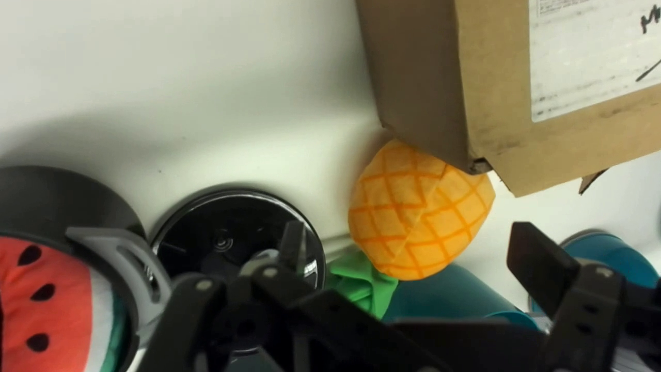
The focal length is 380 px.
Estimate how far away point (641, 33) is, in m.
0.164
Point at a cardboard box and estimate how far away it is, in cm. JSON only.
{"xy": [413, 93], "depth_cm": 19.7}
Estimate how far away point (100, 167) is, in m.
0.222
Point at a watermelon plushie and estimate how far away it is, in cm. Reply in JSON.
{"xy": [44, 305], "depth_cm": 17.2}
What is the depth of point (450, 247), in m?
0.235
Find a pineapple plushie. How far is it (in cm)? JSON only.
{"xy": [421, 206], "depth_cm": 22.6}
